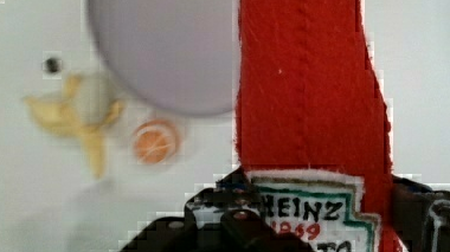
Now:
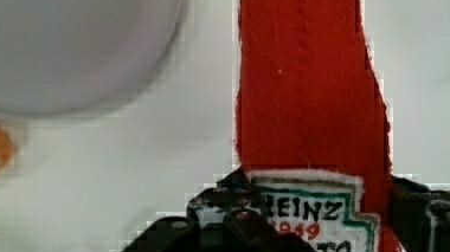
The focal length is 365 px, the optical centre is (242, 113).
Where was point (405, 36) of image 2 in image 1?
hidden
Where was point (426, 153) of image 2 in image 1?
hidden
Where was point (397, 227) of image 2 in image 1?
on the gripper
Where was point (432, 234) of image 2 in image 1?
on the gripper
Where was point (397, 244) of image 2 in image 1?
moved
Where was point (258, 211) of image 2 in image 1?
on the gripper
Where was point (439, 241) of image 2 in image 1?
on the gripper
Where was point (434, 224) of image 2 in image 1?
on the gripper
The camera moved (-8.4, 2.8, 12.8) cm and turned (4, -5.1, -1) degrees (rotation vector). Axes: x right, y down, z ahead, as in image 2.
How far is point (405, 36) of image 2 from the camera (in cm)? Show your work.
Same point in image 1: hidden, so can't triangulate
Depth by eye: about 32.7 cm
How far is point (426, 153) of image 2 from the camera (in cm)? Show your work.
Same point in image 1: hidden, so can't triangulate
Depth by eye: about 30.2 cm
